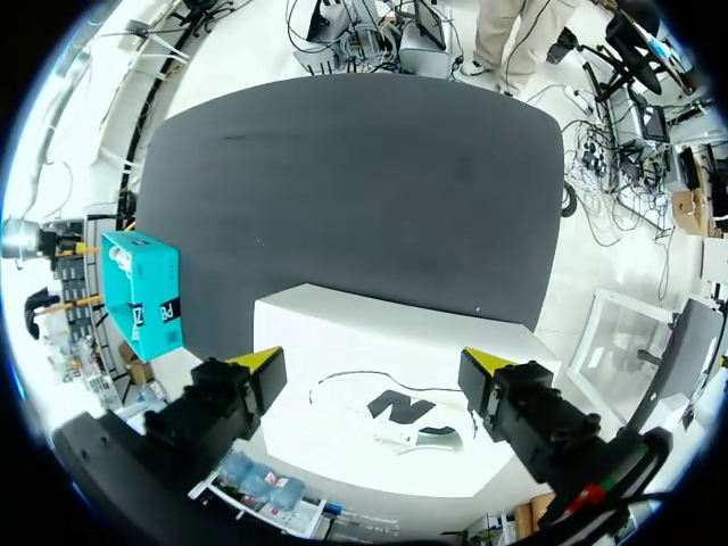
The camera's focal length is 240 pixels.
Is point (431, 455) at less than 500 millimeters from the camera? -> yes
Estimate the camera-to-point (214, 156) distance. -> 424 millimeters
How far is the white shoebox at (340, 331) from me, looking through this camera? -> 245 millimeters
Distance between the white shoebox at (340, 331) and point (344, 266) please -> 157 millimeters
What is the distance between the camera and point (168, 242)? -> 492 millimeters
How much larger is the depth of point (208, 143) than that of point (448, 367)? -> 200 millimeters
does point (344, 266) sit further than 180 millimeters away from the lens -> yes
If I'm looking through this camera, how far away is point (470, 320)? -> 332 millimeters
